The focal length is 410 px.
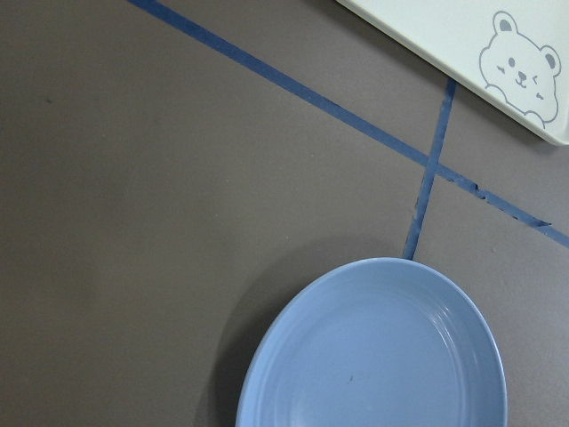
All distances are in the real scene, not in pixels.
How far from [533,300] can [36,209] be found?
0.380 meters

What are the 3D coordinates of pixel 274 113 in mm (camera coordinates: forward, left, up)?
(278, 7, 69)

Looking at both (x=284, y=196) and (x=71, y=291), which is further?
(x=284, y=196)

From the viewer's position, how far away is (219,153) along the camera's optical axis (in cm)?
25.9

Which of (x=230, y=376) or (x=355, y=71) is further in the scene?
(x=355, y=71)

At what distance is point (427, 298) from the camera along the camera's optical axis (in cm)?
30.1

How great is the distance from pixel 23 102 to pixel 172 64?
8.5 centimetres

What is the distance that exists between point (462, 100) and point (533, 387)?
24.7cm

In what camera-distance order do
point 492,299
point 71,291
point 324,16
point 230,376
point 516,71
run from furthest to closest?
point 516,71
point 492,299
point 324,16
point 230,376
point 71,291

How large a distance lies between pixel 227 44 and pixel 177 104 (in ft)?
0.178

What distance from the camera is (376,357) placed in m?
0.285

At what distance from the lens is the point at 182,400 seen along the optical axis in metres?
0.235

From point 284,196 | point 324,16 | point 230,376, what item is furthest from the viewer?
point 324,16

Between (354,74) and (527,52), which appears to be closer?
(354,74)

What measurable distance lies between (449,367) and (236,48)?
0.273 m

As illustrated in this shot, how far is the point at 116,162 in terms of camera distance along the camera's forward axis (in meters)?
0.235

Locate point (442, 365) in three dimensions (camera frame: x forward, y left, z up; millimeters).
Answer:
(305, -116, -110)

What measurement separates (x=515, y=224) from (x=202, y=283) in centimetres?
27.3

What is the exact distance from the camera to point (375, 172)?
1.001 ft

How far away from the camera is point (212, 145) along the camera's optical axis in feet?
0.847

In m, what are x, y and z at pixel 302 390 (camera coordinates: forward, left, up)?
(0.258, -0.011, -0.109)

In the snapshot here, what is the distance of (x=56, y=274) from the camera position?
21.8 cm

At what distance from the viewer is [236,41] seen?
272 millimetres
